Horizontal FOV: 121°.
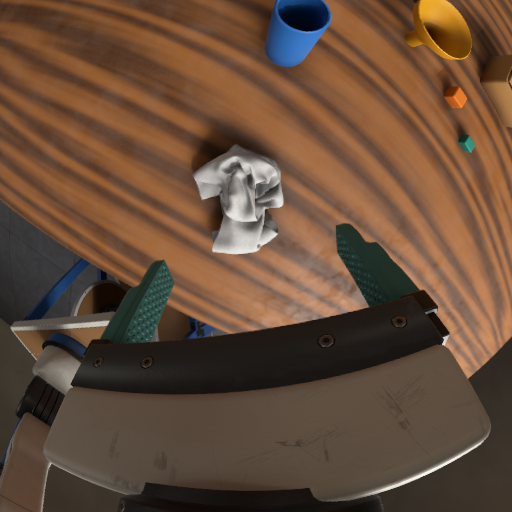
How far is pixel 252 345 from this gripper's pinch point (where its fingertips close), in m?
0.10

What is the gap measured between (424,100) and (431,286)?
1.306 ft

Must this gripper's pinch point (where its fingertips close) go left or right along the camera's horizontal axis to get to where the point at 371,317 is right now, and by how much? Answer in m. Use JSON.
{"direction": "right", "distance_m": 0.035}

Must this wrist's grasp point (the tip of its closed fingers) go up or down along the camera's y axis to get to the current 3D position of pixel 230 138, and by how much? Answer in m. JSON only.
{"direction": "up", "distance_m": 0.167}

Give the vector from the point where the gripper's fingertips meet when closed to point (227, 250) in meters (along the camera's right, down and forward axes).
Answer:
(-0.039, -0.008, 0.211)

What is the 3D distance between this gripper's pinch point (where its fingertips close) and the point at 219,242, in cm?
21.8

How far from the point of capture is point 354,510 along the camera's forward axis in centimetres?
2.2

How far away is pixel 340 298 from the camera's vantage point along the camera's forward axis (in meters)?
0.46

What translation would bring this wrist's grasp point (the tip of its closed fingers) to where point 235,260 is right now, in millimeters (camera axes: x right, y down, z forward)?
(-31, 8, 262)

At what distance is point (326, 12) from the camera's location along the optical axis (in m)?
0.14

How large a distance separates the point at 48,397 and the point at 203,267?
0.48 meters

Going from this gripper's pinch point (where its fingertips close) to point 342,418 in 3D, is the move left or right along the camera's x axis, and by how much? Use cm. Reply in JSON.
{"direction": "right", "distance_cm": 2.1}

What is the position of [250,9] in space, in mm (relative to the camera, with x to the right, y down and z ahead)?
(-8, -350, 218)

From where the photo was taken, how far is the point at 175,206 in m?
0.36

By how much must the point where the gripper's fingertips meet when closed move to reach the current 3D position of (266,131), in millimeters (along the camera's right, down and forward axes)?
(19, -176, 161)

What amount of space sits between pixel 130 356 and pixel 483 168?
0.61 metres

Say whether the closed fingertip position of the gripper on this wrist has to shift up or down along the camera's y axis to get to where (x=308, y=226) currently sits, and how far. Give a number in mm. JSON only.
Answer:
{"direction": "up", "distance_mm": 48}

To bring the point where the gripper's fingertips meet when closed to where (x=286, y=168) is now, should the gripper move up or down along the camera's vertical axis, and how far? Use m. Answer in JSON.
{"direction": "up", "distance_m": 0.129}

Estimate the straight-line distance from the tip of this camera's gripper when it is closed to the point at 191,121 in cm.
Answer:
25.9

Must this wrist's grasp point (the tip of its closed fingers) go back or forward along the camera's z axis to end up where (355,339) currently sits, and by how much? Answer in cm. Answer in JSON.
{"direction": "back", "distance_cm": 9.8}
